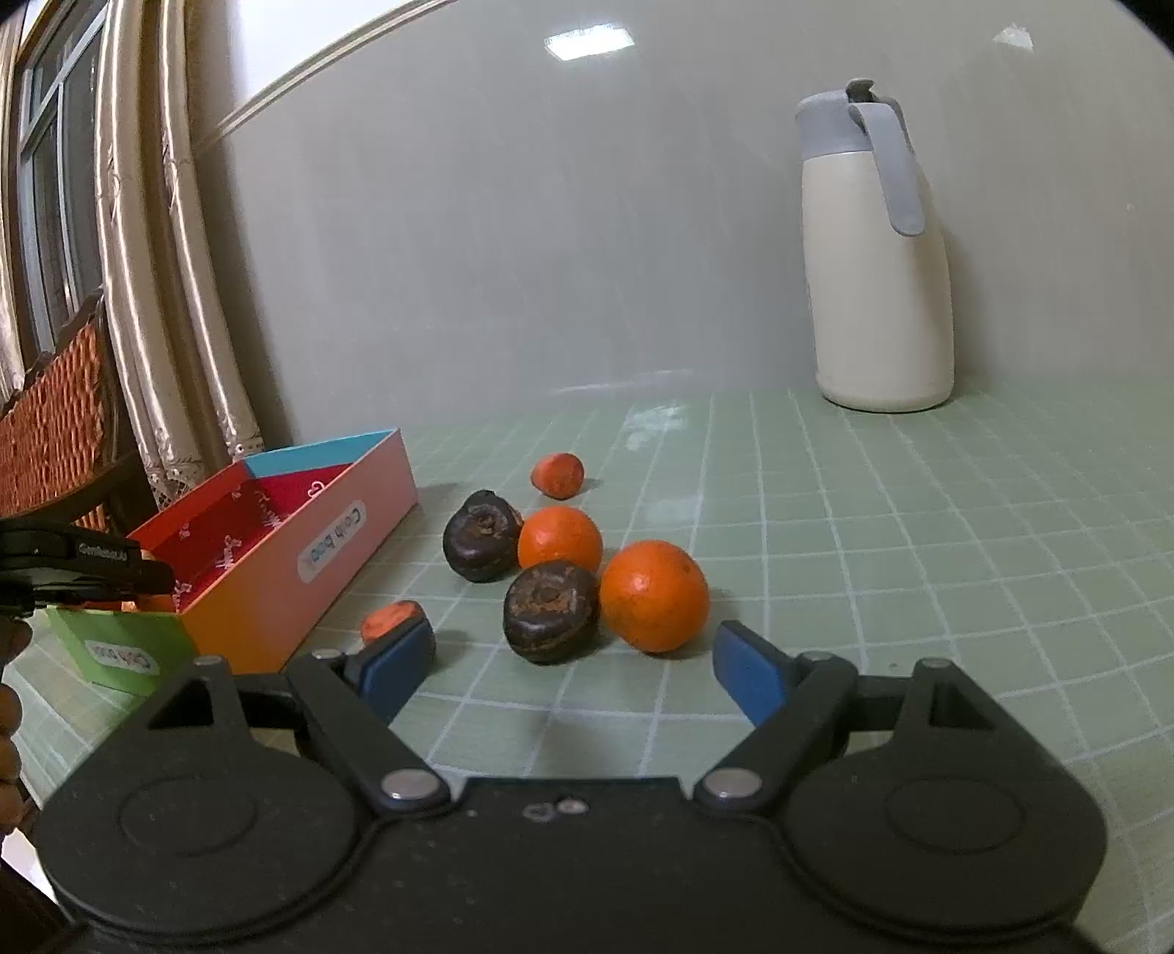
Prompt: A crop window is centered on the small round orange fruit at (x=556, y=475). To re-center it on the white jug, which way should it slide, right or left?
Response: right

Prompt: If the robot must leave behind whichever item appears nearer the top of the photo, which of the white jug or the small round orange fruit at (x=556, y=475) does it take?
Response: the small round orange fruit

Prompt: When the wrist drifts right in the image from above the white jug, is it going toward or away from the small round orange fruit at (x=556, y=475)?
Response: away from

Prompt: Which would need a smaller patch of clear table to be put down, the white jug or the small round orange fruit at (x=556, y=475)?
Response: the small round orange fruit

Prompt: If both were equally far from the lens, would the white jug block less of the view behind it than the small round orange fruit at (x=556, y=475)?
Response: no

